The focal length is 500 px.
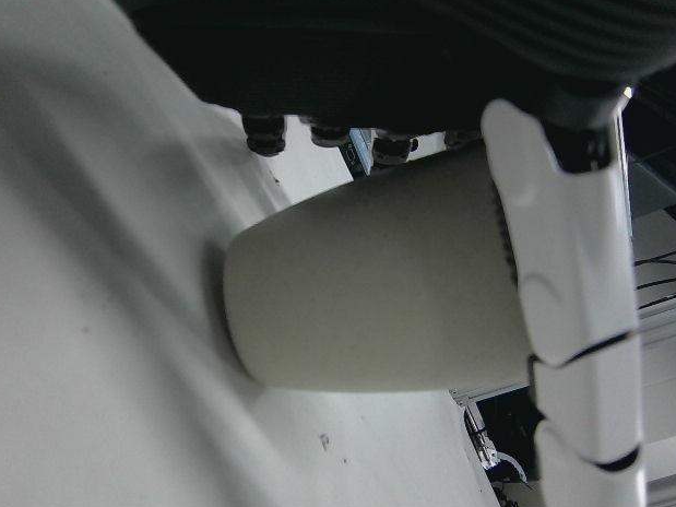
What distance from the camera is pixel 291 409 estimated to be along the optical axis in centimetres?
18.5

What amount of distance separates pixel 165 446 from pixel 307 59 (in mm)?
86

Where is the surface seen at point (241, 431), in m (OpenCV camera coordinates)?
(-0.028, 0.051, 0.146)

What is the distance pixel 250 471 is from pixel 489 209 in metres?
0.098

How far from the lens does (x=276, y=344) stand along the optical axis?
13.5cm

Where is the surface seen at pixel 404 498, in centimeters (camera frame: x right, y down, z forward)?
(3.9, 14.5, 29.8)

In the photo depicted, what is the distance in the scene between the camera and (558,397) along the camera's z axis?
96 mm

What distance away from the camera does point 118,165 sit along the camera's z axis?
0.133 m

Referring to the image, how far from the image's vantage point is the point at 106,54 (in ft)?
0.488

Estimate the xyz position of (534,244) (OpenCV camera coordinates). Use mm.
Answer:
(31, -1, 80)

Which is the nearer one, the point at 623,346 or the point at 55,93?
the point at 623,346

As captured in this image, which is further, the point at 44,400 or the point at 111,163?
the point at 111,163

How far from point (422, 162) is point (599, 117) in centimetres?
5.5

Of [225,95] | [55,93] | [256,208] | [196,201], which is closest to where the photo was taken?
[225,95]

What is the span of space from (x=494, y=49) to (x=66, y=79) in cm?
10.5

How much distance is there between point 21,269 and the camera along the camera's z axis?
0.091 m

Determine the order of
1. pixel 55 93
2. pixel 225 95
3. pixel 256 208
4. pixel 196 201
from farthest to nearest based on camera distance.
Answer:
pixel 256 208 > pixel 196 201 > pixel 55 93 > pixel 225 95

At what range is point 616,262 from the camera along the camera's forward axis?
0.078 meters

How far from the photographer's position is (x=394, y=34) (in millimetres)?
76

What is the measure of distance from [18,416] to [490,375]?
95 mm

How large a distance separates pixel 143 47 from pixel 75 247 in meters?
0.099

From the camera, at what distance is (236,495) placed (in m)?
0.131

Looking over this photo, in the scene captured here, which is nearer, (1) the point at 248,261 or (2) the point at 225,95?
(2) the point at 225,95
